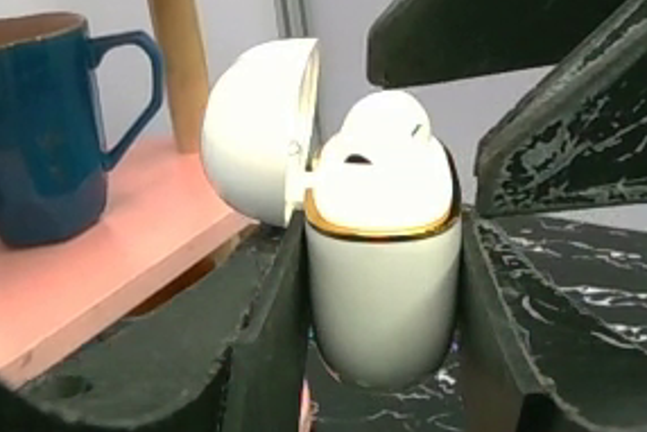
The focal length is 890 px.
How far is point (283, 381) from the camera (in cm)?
10.0
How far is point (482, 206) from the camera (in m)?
0.134
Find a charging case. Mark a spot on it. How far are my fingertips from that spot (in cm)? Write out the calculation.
Where the fingertips would meet: at (381, 231), depth ≈ 14.9 cm
Charging case: at (376, 193), depth ≈ 11.9 cm
Forward = object depth − fingertip depth = 11.9 − 14.9 = -3.0 cm
Right of the fingertips ≈ 0.0 cm
Down from the fingertips ≈ -0.9 cm
Distance = √(forward² + right² + down²) = √((-3.0)² + 0.0² + (-0.9)²) = 3.1 cm
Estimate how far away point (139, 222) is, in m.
0.482
